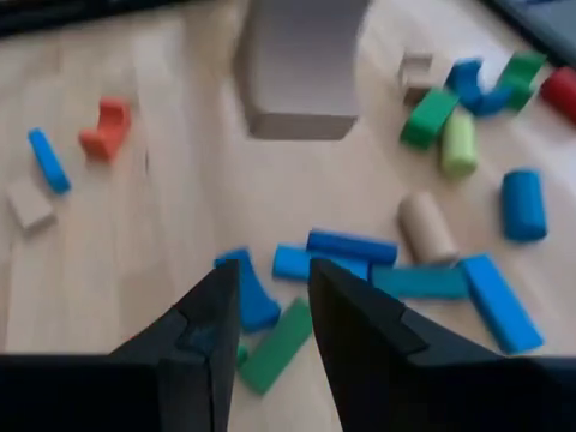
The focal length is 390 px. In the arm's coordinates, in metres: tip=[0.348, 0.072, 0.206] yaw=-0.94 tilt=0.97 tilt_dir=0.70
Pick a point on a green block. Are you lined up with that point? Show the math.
Green block: pixel (268, 360)
Where the gripper would land if lowered straight down: (275, 404)
Error right in the image: about -0.004 m
Error up in the image: about 0.027 m
Image right, in the arm's axes = (cos(yaw), sin(yaw)) = (cos(-0.94), sin(-0.94)) = (0.590, -0.808)
Image up, in the arm's axes = (-sin(yaw), cos(yaw)) = (0.808, 0.590)
Move = error right * image right + error up * image up = -0.004 * (0.590, -0.808) + 0.027 * (0.808, 0.590) = (0.019, 0.019) m
Target = tip + move = (0.348, 0.072) + (0.019, 0.019) = (0.367, 0.091) m
Distance to move = sqrt(0.019^2 + 0.019^2) = 0.027 m
Lined up (within 0.02 m)? 0.027 >= 0.02, so no
